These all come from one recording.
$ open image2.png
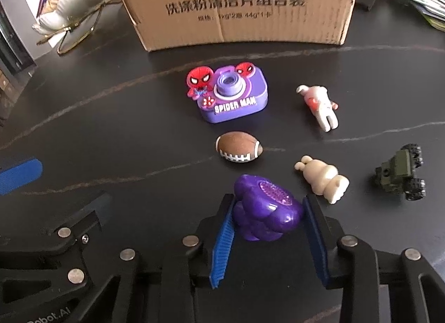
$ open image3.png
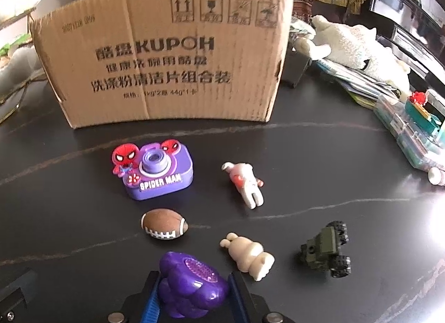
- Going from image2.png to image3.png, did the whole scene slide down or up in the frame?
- Down.
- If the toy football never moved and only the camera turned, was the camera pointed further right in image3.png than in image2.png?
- Yes.
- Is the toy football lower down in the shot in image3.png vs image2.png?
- Yes.
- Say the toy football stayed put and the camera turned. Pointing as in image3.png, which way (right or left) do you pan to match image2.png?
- Left.
